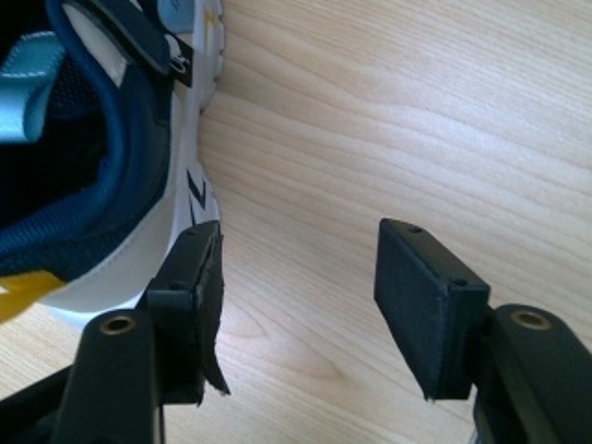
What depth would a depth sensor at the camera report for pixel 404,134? About 193 millimetres
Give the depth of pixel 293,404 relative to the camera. About 185 millimetres
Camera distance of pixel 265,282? About 191 millimetres
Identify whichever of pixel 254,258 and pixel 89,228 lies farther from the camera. Pixel 254,258
